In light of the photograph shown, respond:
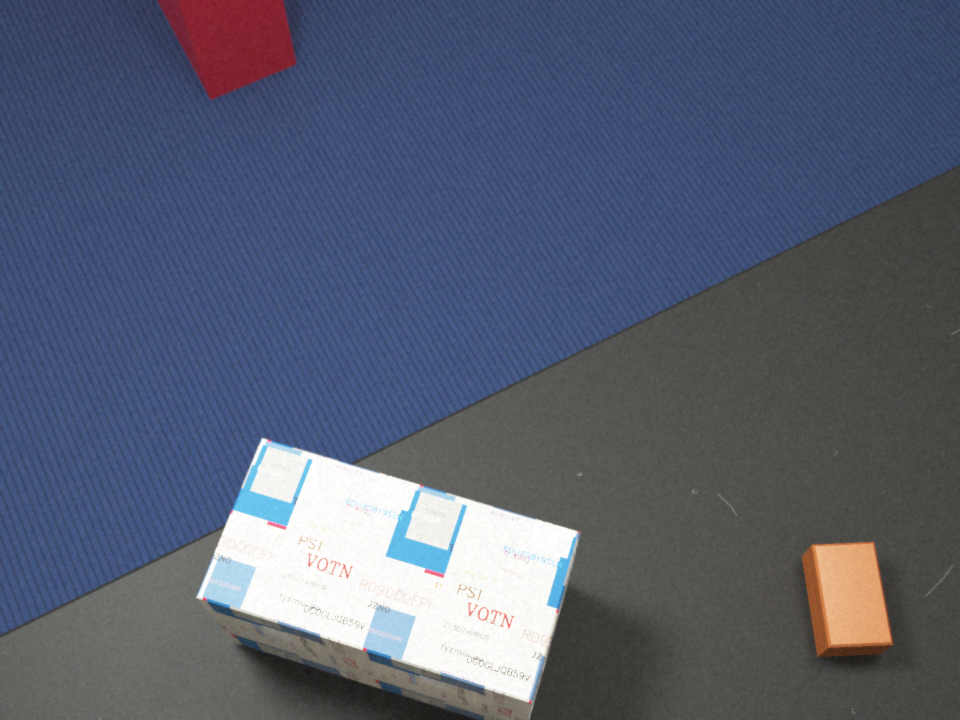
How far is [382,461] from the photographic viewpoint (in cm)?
55.0

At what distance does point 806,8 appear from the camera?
1.65 metres

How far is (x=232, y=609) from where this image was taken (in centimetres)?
44.7

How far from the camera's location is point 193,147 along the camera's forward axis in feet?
5.11

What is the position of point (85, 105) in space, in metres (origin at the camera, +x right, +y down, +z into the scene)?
(-0.507, -0.327, 1.586)

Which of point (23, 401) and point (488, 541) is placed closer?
point (488, 541)

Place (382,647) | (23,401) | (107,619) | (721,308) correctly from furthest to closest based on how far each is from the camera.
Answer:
(23,401)
(721,308)
(107,619)
(382,647)

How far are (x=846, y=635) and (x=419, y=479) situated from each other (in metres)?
0.19

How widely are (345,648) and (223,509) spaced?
94.0 cm

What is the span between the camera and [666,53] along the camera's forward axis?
5.317ft

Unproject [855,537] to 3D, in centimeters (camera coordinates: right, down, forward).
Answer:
(16.3, 7.7, 53.5)

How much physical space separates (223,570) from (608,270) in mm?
1077

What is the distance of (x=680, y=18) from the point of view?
164.5cm

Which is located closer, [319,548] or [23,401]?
[319,548]

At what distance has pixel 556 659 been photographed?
51.3 cm

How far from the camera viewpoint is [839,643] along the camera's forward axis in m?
0.49

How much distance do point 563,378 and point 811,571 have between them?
0.452 ft
